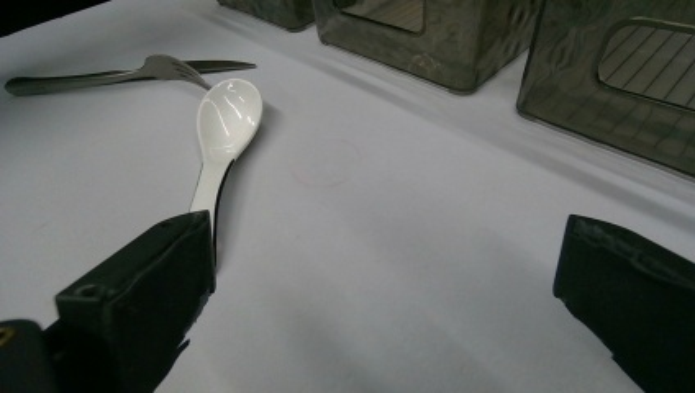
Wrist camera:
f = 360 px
Seen from the camera, of the spot at <399, 328> and the spoon at <223, 130> the further one is the spoon at <223, 130>.
Between the spoon at <223, 130> and the spot at <89, 77>, the distance is 18 cm.
Along the camera's viewing axis, the spot at <208, 20> is 37 cm out.
